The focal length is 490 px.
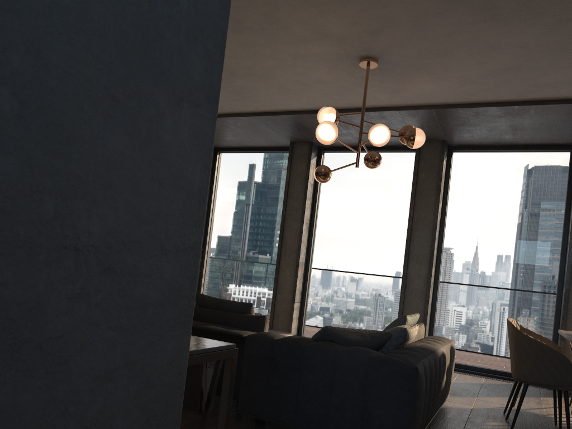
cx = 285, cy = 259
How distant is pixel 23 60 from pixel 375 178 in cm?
696

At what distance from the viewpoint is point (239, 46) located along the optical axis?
4586 mm

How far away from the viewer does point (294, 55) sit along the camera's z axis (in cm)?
465

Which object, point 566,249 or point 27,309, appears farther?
point 566,249

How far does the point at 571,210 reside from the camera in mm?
6018

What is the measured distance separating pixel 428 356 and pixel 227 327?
1381mm

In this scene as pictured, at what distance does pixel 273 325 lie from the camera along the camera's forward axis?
7432 mm

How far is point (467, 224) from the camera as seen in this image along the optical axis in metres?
6.62

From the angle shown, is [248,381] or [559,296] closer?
[248,381]

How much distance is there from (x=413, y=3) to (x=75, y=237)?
12.1 feet

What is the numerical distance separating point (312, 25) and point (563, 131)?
11.3 feet

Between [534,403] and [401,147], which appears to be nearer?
[534,403]

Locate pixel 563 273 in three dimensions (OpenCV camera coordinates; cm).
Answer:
(341, 18, 607)

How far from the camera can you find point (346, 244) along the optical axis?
7324mm

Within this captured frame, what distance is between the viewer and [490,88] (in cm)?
488

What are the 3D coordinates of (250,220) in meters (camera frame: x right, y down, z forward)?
(-0.58, -0.64, 8.05)

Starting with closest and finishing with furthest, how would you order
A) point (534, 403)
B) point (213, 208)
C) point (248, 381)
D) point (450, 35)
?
point (248, 381)
point (450, 35)
point (534, 403)
point (213, 208)

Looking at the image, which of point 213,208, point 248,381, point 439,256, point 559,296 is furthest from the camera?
point 213,208

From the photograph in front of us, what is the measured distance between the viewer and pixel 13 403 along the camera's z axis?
533 millimetres

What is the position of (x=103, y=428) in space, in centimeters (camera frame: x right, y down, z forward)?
(-24, 22, 65)

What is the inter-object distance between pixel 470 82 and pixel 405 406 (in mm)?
3461

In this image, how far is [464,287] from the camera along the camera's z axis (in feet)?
21.6

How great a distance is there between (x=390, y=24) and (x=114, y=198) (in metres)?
3.87
